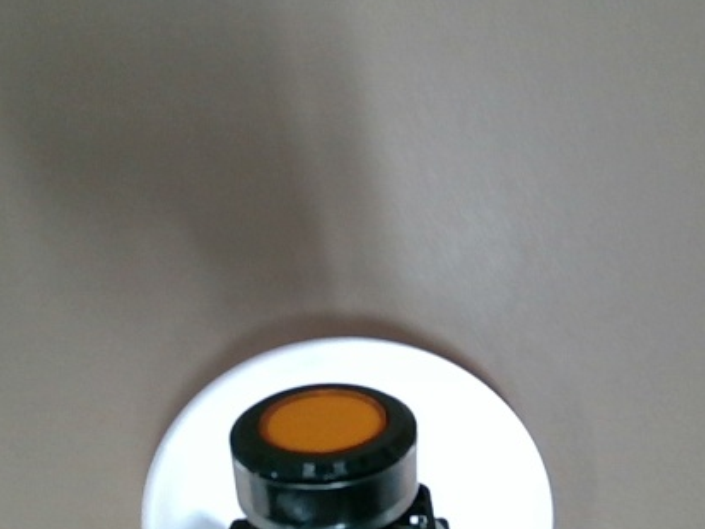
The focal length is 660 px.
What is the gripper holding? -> No gripper can be seen in the picture, so nothing is seen being held.
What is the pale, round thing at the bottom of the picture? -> It looks like a white plate.
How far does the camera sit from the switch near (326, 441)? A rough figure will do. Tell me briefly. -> From where the picture was taken, the switch near (326, 441) is about 12 cm away.
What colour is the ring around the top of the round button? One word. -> Black
